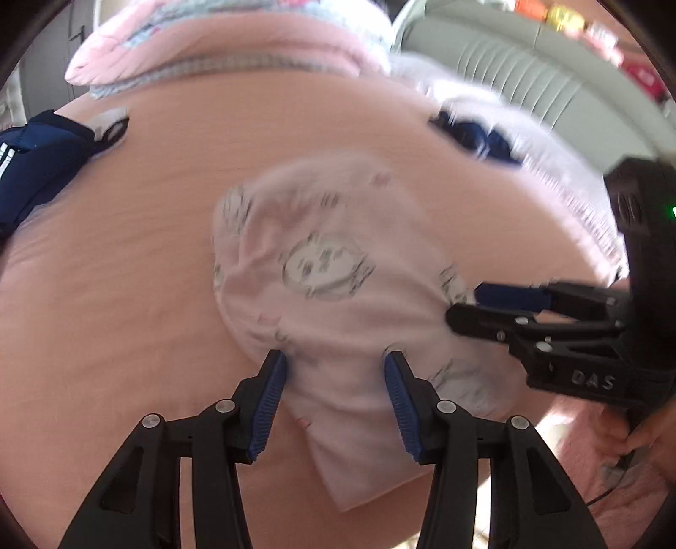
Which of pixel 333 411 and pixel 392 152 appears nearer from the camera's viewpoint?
pixel 333 411

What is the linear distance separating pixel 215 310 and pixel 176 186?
139mm

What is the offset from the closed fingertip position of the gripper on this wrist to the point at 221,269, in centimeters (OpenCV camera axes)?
(-6.3, -4.5, 0.6)

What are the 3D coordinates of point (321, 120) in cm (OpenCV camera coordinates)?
(-1.9, -22.5, 30.1)

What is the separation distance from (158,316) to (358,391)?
12.4cm

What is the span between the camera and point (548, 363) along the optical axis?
0.082m

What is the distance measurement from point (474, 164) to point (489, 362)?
31.1 centimetres

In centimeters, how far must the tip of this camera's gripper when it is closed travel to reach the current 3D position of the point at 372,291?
3.8

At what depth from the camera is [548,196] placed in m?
0.340

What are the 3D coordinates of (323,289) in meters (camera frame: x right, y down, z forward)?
(-0.006, 0.001, 0.131)

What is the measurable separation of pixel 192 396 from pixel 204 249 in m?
0.098

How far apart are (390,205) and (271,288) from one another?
87 mm

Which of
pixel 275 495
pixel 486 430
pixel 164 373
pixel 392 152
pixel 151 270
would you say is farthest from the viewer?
pixel 392 152

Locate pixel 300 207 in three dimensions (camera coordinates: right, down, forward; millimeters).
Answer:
(-20, -46, 145)

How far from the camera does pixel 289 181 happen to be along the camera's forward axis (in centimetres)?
14.6

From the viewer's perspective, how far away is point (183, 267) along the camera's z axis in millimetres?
154

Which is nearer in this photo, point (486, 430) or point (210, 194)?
point (486, 430)

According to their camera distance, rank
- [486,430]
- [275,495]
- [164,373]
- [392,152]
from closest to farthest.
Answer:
1. [486,430]
2. [275,495]
3. [164,373]
4. [392,152]

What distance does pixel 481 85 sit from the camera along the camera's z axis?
616 millimetres

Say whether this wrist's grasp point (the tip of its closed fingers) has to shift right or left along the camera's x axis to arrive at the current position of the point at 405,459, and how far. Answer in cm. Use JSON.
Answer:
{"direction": "right", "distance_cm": 3.5}

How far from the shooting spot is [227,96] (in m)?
0.332

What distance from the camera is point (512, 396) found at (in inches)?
5.34

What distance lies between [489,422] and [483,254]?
181 millimetres

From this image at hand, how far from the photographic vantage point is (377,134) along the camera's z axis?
0.990 ft

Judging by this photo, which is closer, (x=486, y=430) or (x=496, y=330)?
(x=486, y=430)

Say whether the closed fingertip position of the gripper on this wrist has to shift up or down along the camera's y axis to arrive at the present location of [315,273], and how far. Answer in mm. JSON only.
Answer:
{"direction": "up", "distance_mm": 42}

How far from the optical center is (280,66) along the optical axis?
0.471 m
